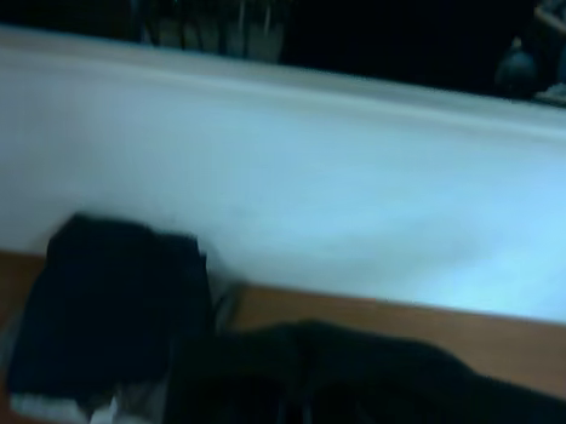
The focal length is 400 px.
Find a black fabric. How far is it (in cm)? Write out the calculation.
Pixel: (119, 298)
Opposite edges: (100, 392), (141, 225)
Size in the image = sqrt((141 - 100)^2 + (392 - 225)^2) = 172 px
Physical size ≈ 24.5 cm
Depth = focal length * physical size / size in the image = 400 * 24.5 / 172 = 57.0 cm
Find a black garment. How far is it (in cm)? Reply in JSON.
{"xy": [315, 373], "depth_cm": 6.9}
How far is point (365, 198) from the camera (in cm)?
58.3
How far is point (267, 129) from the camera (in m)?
0.520
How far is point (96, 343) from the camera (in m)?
0.529
